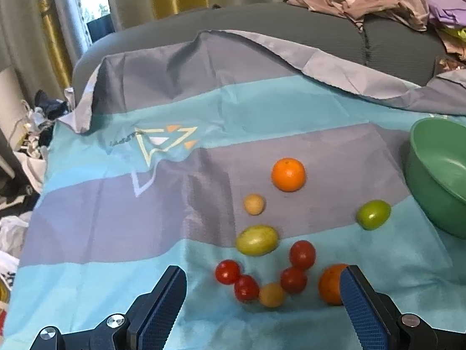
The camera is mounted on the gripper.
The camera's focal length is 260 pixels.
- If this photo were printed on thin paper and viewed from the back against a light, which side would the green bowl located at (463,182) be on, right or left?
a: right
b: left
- b
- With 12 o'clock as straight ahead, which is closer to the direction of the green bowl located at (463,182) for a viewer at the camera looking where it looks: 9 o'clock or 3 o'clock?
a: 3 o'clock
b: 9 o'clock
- a
